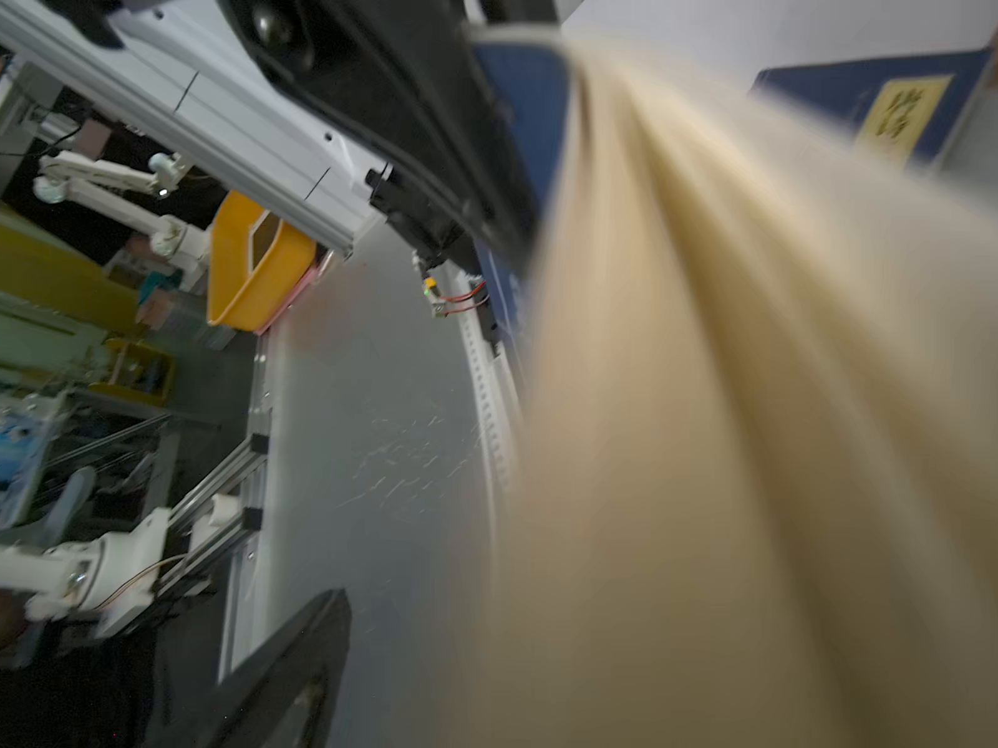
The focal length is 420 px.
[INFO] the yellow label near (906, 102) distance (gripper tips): 33.1 centimetres
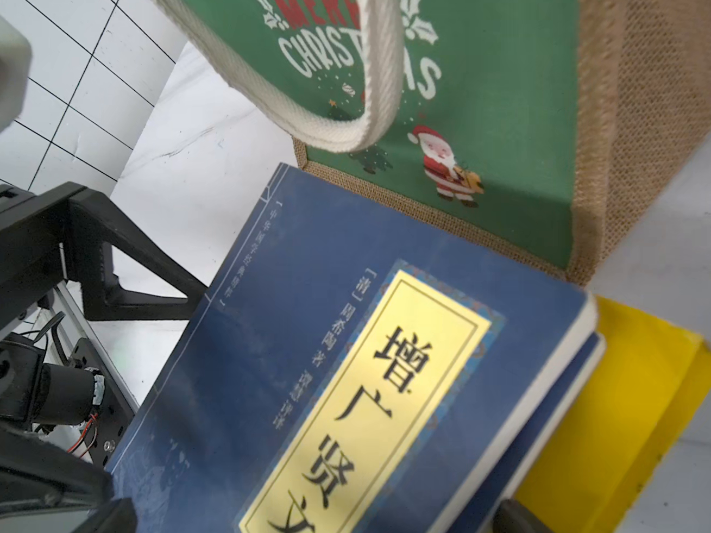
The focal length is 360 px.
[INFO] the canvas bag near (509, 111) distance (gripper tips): 14.7 centimetres
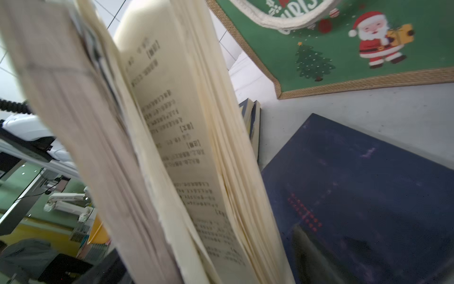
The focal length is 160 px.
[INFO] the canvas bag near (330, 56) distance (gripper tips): 24.4 centimetres
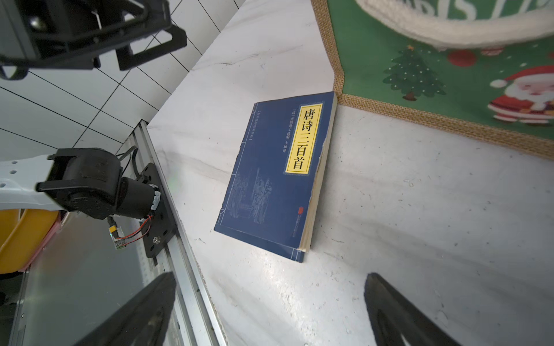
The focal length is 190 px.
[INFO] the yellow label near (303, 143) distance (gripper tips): 17.3 centimetres
